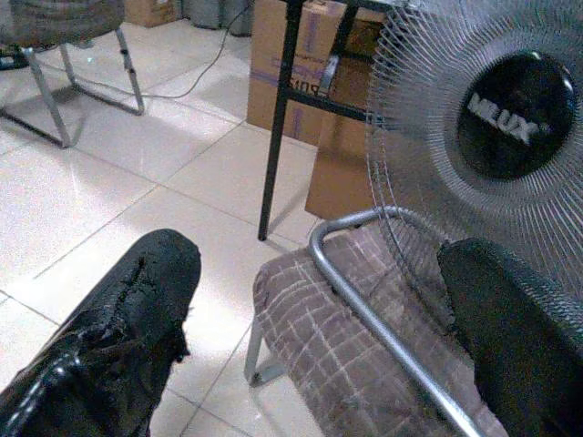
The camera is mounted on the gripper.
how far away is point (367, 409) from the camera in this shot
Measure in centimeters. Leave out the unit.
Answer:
39.1
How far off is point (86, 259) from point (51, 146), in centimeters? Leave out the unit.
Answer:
60.1
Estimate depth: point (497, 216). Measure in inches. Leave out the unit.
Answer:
11.8
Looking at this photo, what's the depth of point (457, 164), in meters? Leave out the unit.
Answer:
0.327
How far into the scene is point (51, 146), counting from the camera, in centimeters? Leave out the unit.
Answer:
133.6
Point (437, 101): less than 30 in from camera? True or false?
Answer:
True.
